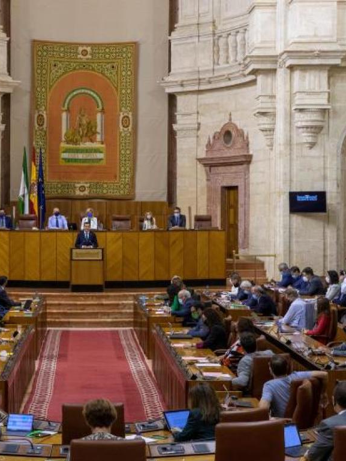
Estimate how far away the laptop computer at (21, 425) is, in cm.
689.5
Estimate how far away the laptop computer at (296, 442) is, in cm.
617.6
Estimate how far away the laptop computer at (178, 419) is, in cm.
673.0
